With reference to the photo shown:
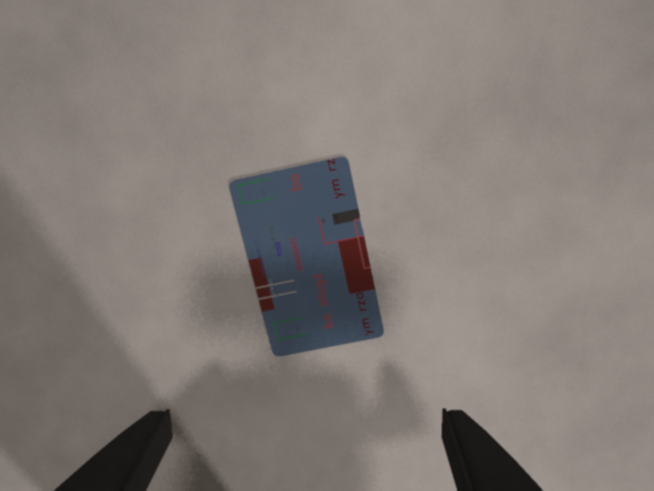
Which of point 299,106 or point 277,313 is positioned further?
point 277,313

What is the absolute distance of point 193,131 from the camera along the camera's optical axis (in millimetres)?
238

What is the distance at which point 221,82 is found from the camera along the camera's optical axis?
233 millimetres

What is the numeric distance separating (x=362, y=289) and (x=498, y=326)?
66mm

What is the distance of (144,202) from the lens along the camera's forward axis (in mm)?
246

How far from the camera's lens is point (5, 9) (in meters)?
0.228

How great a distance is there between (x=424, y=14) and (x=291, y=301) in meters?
0.136

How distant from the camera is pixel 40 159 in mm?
243

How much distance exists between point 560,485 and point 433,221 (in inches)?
5.97

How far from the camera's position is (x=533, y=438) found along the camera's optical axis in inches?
10.64

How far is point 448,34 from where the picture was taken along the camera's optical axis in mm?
226

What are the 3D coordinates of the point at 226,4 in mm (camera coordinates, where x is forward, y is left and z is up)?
(225, 41, 98)

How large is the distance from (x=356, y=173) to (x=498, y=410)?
0.441 feet

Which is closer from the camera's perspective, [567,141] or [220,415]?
[567,141]

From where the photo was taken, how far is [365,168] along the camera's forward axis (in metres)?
0.240

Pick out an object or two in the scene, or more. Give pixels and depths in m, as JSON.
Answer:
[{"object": "card", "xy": [308, 256], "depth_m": 0.250}]

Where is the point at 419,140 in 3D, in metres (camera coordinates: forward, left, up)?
(0.237, -0.040, 0.045)
